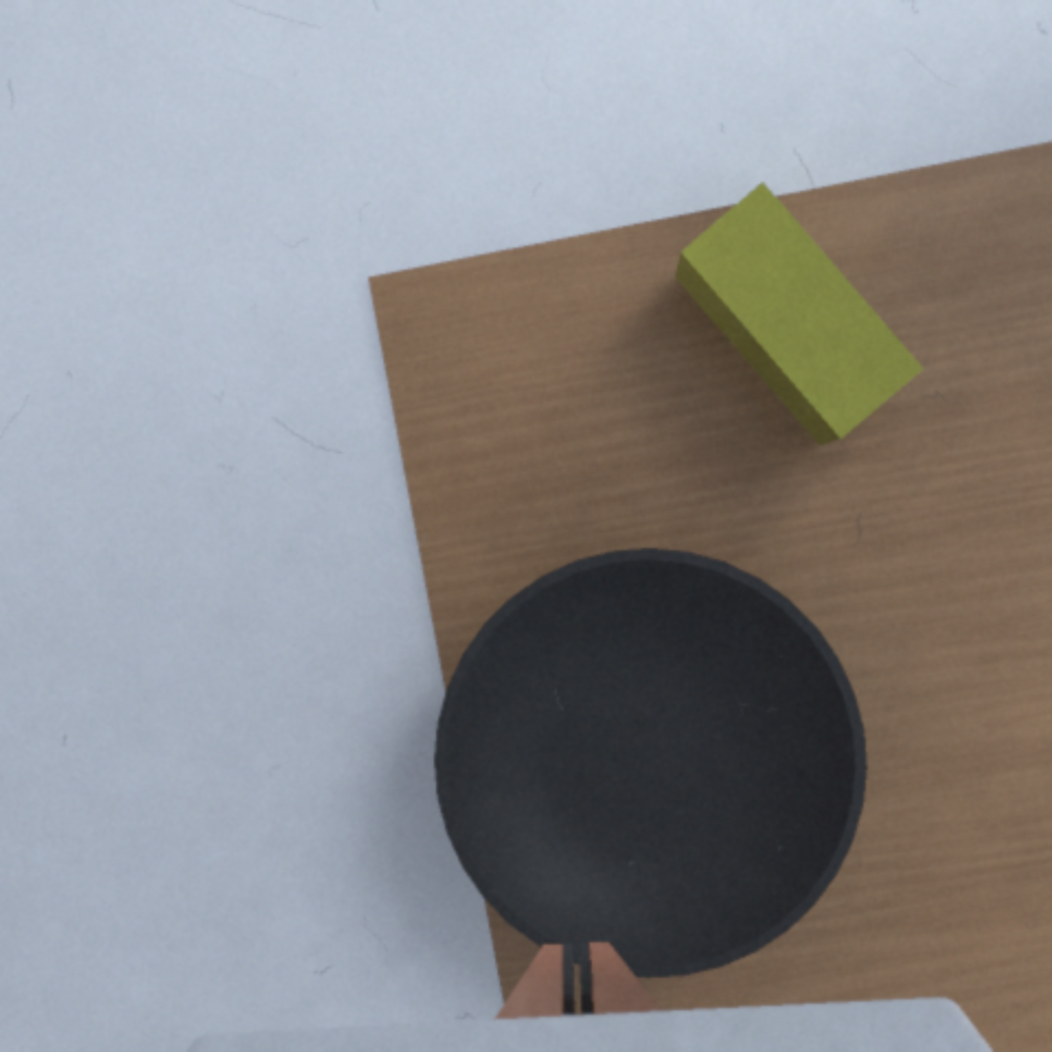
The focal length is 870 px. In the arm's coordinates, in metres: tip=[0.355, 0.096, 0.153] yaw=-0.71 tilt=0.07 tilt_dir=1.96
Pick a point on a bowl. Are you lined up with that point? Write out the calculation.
Bowl: at (652, 761)
Going straight down, the gripper lands at: (594, 755)
Gap right in the image: about 0.016 m
Gap up in the image: about -0.002 m
Image right, in the arm's axes = (cos(yaw), sin(yaw)) = (cos(-0.71), sin(-0.71)) = (0.758, -0.652)
Image up, in the arm's axes = (-sin(yaw), cos(yaw)) = (0.652, 0.758)
Move = gap right * image right + gap up * image up = 0.016 * (0.758, -0.652) + (-0.002) * (0.652, 0.758) = (0.011, -0.012) m
Target = tip + move = (0.355, 0.096) + (0.011, -0.012) = (0.366, 0.084) m
Length of the move = sqrt(0.011^2 + (-0.012)^2) = 0.016 m
Lined up (within 0.02 m)? 0.016 < 0.02, so yes
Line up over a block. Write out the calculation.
Block: at (794, 316)
Going straight down, the gripper lands at: (594, 755)
Gap right in the image: about 0.056 m
Gap up in the image: about 0.116 m
Image right, in the arm's axes = (cos(yaw), sin(yaw)) = (cos(-0.71), sin(-0.71)) = (0.758, -0.652)
Image up, in the arm's axes = (-sin(yaw), cos(yaw)) = (0.652, 0.758)
Move = gap right * image right + gap up * image up = 0.056 * (0.758, -0.652) + 0.116 * (0.652, 0.758) = (0.118, 0.051) m
Target = tip + move = (0.355, 0.096) + (0.118, 0.051) = (0.473, 0.147) m
Length of the move = sqrt(0.118^2 + 0.051^2) = 0.129 m
Lined up before moving (within 0.02 m)? 0.129 >= 0.02, so no
